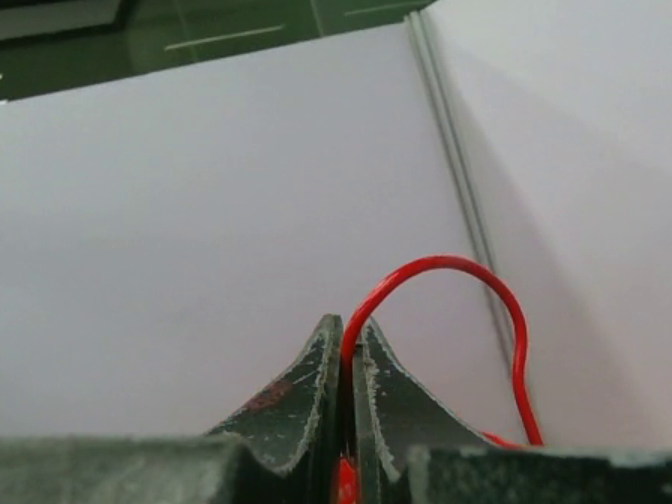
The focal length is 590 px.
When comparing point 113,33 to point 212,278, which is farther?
point 113,33

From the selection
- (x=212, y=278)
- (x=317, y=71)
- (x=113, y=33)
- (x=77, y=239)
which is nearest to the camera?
(x=77, y=239)

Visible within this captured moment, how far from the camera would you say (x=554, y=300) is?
1059mm

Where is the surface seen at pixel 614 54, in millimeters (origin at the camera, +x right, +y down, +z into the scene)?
(385, -273, 787)

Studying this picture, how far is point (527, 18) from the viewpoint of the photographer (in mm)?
893

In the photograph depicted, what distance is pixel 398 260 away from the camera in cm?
108.0

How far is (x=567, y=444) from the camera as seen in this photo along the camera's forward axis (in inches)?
45.98

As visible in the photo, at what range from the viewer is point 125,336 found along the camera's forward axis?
87.6 centimetres

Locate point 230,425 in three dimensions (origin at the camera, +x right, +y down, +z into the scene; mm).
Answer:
(-14, 24, 82)

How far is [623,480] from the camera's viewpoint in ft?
0.10

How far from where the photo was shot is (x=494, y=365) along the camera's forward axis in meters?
1.19

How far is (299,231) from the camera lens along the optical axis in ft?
3.26

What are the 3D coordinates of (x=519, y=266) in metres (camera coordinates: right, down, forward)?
(0.351, 0.027, 1.108)

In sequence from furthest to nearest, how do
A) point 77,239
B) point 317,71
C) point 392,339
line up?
point 392,339
point 317,71
point 77,239

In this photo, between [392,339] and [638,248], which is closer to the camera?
[638,248]

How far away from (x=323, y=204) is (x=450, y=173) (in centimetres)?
28.0

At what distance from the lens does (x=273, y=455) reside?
0.07 m

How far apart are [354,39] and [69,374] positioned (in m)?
0.71

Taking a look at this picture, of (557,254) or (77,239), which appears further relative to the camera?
(557,254)

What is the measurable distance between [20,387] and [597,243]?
88.1cm

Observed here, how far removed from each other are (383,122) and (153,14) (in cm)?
233.3

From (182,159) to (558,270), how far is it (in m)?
0.66

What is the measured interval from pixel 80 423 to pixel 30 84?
229.6 cm
